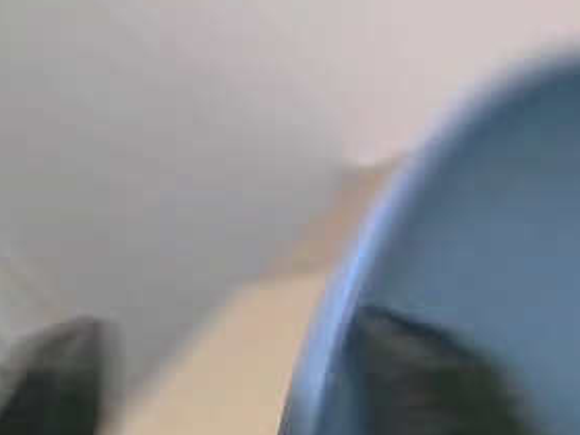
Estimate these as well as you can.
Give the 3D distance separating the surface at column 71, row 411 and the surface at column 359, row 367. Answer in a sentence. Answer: The straight-line distance between the surface at column 71, row 411 and the surface at column 359, row 367 is 33mm.
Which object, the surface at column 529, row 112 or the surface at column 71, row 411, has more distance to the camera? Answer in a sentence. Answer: Depth comparison of the surface at column 529, row 112 and the surface at column 71, row 411: the farther is the surface at column 529, row 112.
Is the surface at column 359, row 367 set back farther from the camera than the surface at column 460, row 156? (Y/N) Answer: N.
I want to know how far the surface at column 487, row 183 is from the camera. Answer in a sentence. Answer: The z-distance from the camera to the surface at column 487, row 183 is 136mm.
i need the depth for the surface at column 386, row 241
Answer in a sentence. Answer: The z-distance from the camera to the surface at column 386, row 241 is 111mm.
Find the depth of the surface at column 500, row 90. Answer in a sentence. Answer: The surface at column 500, row 90 has a depth from the camera of 137mm.
